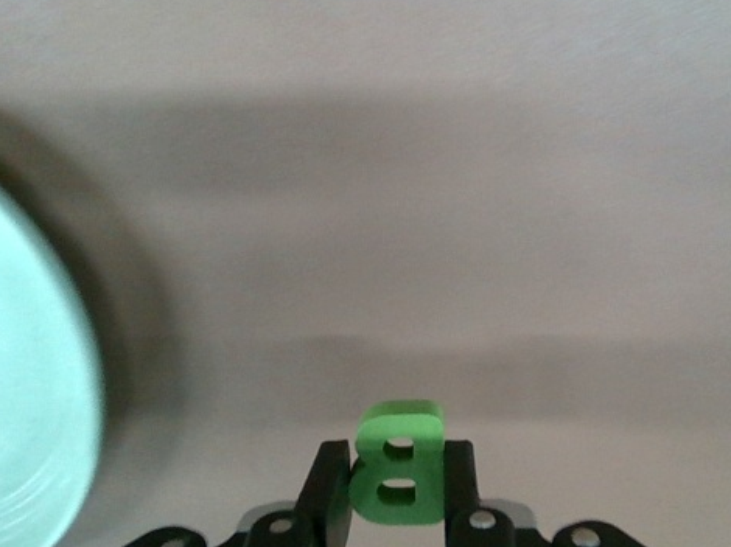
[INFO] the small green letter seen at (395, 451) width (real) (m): 0.021
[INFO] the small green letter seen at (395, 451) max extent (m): 0.031
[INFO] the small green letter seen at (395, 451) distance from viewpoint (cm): 14.7
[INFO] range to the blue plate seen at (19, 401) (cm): 22.0
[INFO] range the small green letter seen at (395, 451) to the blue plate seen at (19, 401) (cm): 16.2
